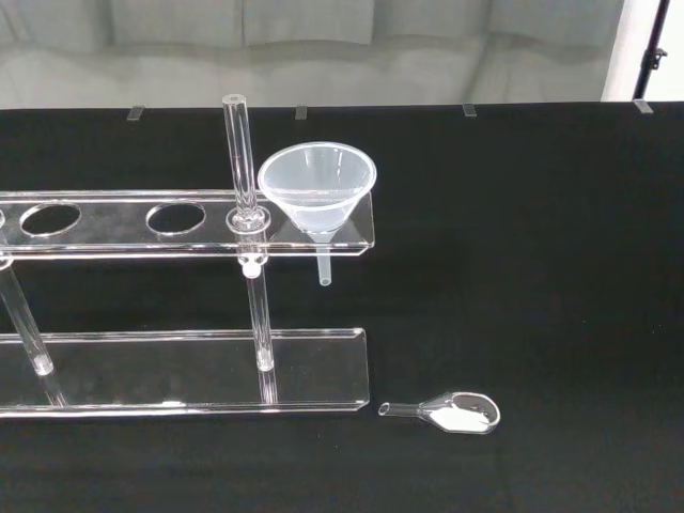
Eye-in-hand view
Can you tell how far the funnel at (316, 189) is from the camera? 19.9in.
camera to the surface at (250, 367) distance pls 24.9in.
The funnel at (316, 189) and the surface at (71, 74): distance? 35.5in.
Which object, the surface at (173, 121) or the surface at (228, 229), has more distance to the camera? The surface at (173, 121).
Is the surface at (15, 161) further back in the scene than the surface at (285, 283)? Yes.
